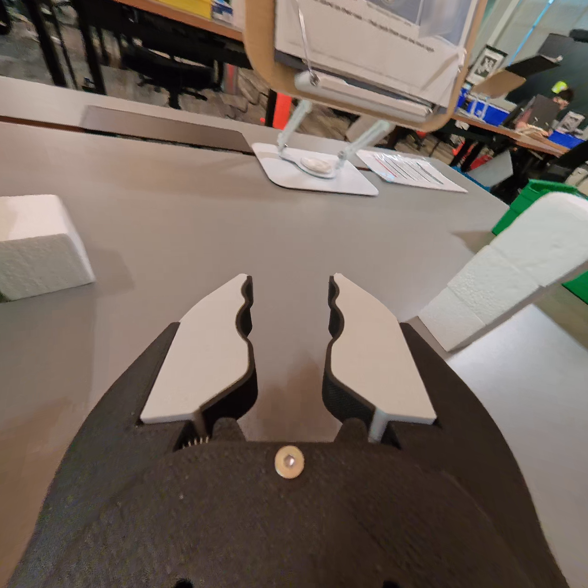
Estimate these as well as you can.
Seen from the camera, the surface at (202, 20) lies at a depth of 112.2 cm.
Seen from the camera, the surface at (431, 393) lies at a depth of 6.7 cm.
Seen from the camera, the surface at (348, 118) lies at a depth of 424.3 cm.
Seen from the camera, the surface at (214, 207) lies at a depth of 31.3 cm.
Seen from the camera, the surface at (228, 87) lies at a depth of 336.2 cm.
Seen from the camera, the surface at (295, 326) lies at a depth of 22.4 cm.
